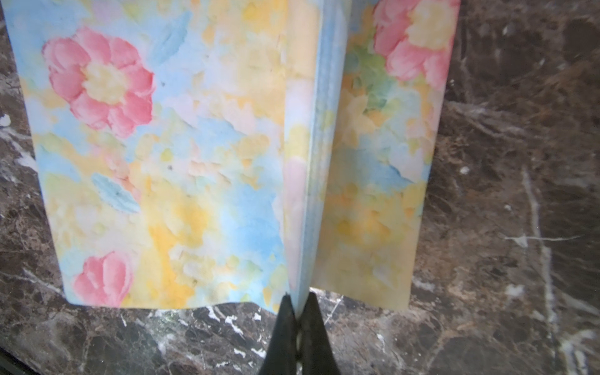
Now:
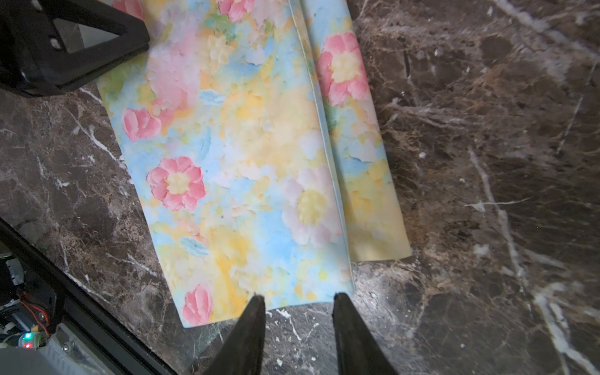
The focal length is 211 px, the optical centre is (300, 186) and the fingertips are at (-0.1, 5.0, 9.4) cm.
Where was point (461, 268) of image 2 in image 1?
[487, 310]
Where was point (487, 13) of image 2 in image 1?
out of view
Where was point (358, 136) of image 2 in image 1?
[410, 139]
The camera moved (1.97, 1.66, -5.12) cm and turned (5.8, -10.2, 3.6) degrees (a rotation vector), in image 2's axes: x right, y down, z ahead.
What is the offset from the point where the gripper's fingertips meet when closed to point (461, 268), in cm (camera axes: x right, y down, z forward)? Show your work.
Same point in image 1: (487, 310)
Lens distortion: small
With the camera's turn undone = (487, 310) rotated by (-5.8, 10.2, -3.6) degrees = (599, 356)
Disparity in x = 599 − 461 = 138 px
Pixels from centre = 599 − 300 = 299 px
Depth = (focal length × move right − pixels from centre × move ahead) ÷ disparity = (211 × 1.97 − 299 × (-5.12)) ÷ 138 = (415.67 − (-1530.88)) ÷ 138 = 1946.55 ÷ 138 = 14.1 cm
Right of the camera ≈ 10.8 cm
Down from the camera ≈ 5.2 cm
Offset = (right, down, depth) − fingertips = (10.8, 5.2, 14.1) − (-0.1, 5.0, 9.4) = (10.9, 0.2, 4.7) cm
Between the fingers? no
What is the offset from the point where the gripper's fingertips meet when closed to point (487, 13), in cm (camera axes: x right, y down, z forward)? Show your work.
Same point in image 1: out of view, so can't triangulate
Estimated depth ≈ 12.9 cm
Right of the camera ≈ 11.5 cm
Down from the camera ≈ -10.0 cm
Offset = (right, down, depth) − fingertips = (11.5, -10.0, 12.9) − (-0.1, 5.0, 9.4) = (11.6, -15.0, 3.5) cm
Between the fingers? no
